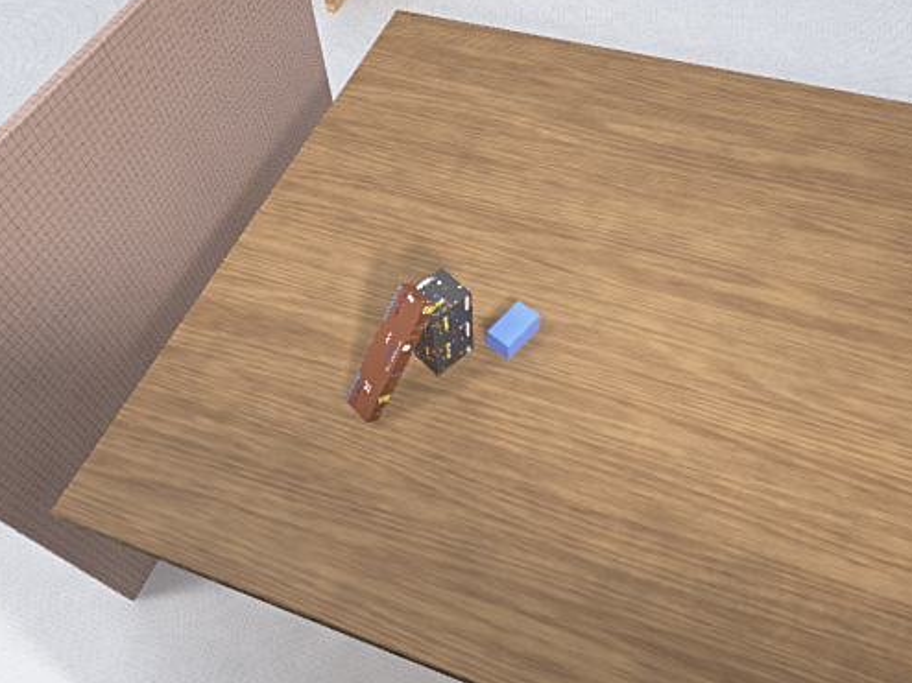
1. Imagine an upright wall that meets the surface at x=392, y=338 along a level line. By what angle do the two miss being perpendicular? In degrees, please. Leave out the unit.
52
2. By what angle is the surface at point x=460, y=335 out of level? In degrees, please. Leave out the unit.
90
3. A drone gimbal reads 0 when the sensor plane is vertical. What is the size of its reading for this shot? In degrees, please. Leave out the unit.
57
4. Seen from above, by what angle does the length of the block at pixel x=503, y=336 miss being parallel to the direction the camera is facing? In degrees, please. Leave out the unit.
45
